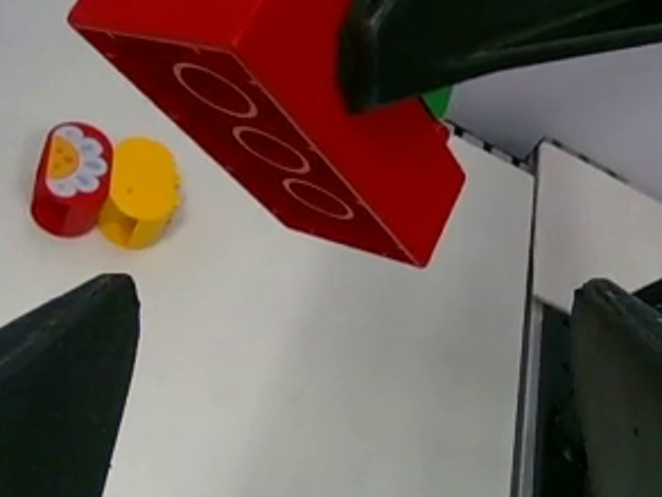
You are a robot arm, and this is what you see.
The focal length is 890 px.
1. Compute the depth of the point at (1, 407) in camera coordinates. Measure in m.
Roughly 0.101 m from the viewpoint.
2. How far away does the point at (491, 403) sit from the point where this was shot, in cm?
It's roughly 58.1 cm from the lens.
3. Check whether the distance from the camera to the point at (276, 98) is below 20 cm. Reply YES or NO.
YES.
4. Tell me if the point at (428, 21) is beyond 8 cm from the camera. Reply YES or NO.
YES.
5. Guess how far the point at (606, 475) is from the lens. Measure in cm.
The point at (606, 475) sits about 12.3 cm away.
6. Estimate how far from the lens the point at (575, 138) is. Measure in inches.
31.2 in from the camera.
